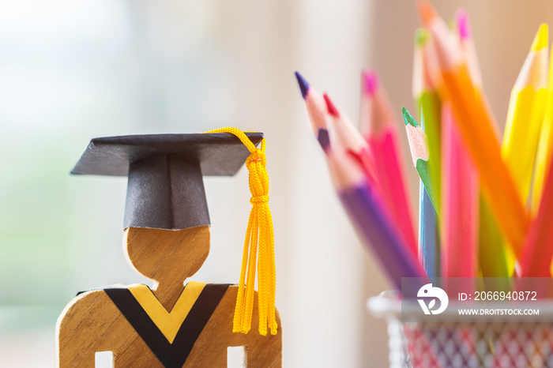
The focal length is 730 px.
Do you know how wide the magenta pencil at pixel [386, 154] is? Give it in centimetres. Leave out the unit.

0.6

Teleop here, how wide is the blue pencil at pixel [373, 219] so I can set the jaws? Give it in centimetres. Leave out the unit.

0.7

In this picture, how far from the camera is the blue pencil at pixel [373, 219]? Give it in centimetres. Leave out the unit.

15.9

